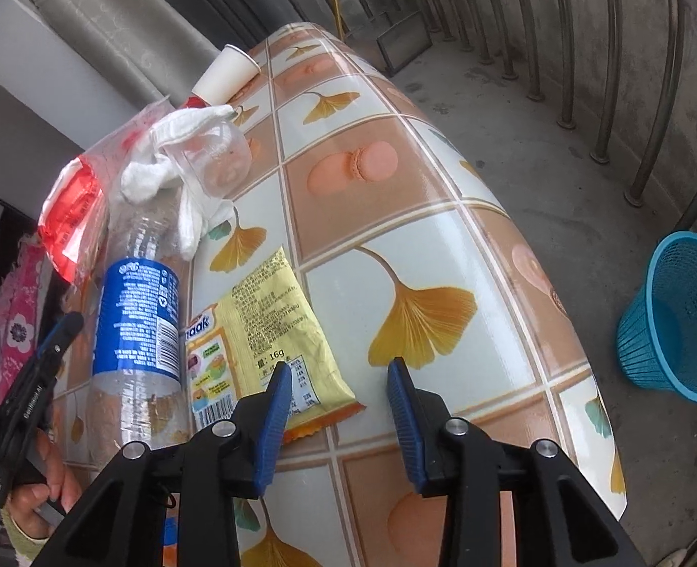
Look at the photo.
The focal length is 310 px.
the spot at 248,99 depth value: 327mm.
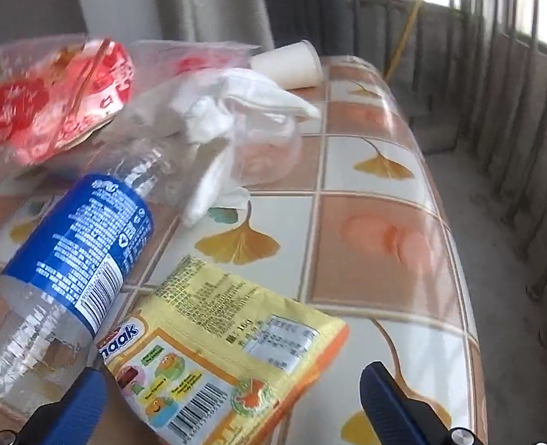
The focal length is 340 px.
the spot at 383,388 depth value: 91mm.
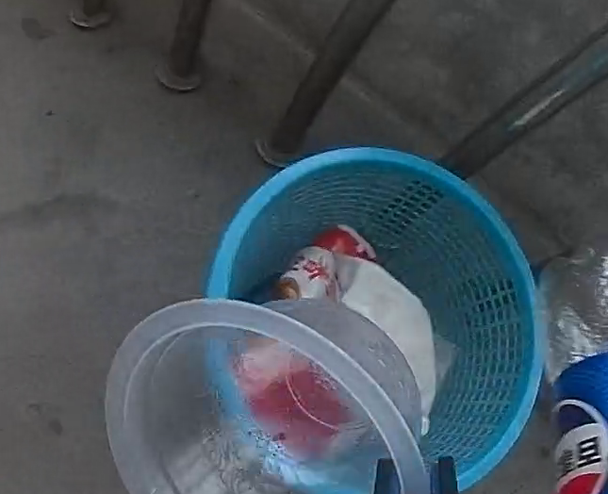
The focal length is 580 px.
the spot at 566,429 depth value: 207mm.
